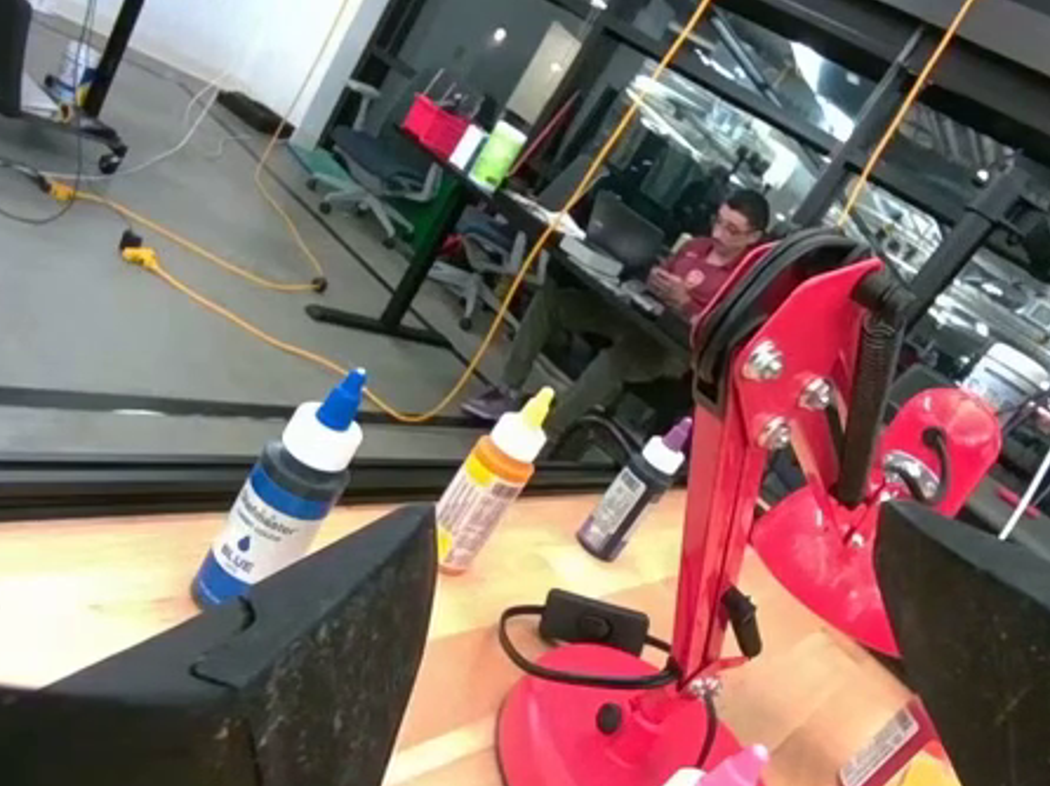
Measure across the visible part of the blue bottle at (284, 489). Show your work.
Physical span ≈ 3.2 cm
Opposite edges: (251, 471), (325, 512)
Span in the image = √((325 - 251)² + (512 - 471)²) = 85 px
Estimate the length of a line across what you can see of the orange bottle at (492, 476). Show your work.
Physical span ≈ 3.3 cm
Opposite edges: (468, 460), (516, 493)
Span in the image = √((516 - 468)² + (493 - 460)²) = 58 px
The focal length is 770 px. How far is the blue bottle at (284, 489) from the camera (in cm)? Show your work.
Depth = focal length · physical span / span in the image = 770 · 3.2 / 85 = 29.0 cm
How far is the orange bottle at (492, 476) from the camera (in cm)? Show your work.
Depth = focal length · physical span / span in the image = 770 · 3.3 / 58 = 43.8 cm
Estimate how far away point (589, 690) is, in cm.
36.3
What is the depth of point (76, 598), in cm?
28.4
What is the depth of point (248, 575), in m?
0.307
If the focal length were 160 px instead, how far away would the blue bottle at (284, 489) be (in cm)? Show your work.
Depth = focal length · physical span / span in the image = 160 · 3.2 / 85 = 6.0 cm
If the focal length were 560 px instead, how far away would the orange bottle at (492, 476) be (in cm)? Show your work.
Depth = focal length · physical span / span in the image = 560 · 3.3 / 58 = 31.9 cm
